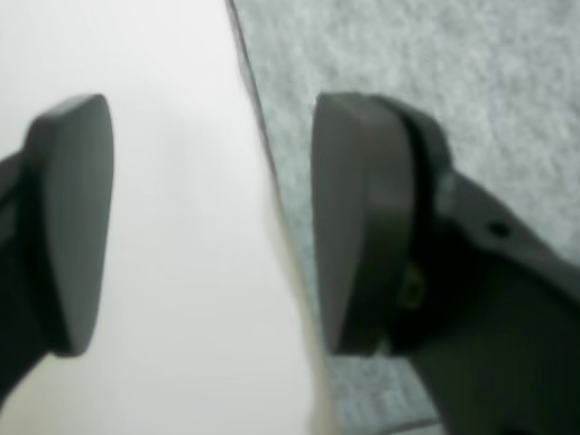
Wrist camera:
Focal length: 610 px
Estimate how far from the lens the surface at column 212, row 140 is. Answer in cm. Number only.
21.9
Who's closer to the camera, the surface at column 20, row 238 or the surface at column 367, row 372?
surface at column 20, row 238
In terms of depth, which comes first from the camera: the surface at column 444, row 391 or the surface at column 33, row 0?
surface at column 444, row 391
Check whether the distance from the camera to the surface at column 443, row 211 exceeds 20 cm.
no
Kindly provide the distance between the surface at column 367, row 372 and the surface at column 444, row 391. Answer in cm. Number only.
9.9
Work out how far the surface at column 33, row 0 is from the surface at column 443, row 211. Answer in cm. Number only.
23.4
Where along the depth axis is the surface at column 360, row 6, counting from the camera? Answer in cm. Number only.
20.9
